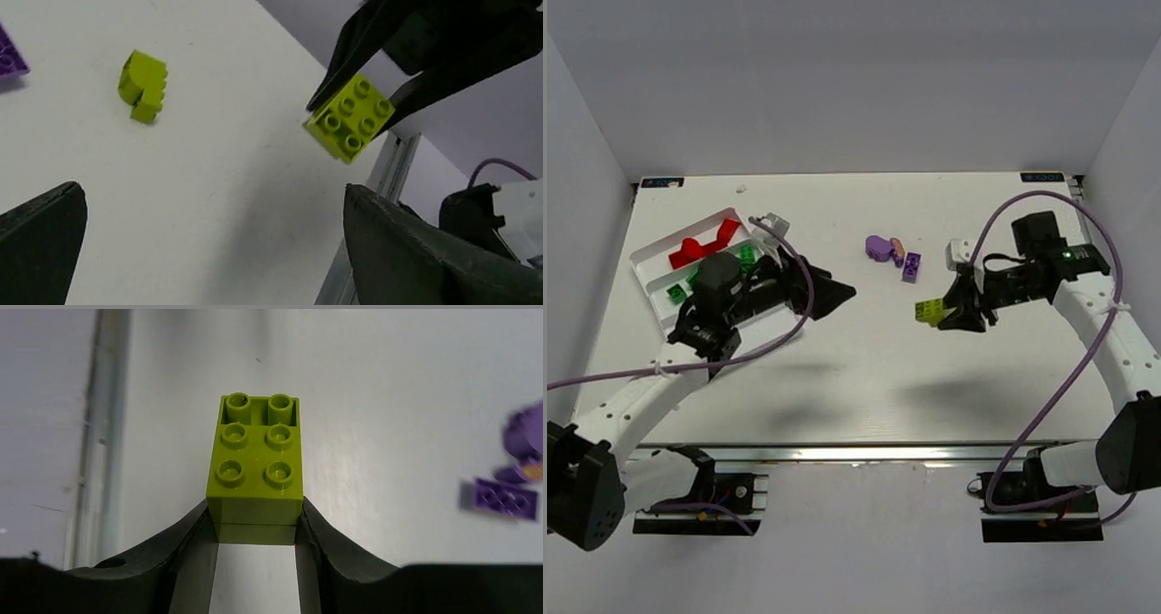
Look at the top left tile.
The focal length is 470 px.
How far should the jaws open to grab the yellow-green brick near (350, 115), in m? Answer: 0.034 m or so.
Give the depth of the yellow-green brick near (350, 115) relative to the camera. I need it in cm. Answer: The camera is 27.1 cm from the yellow-green brick near (350, 115).
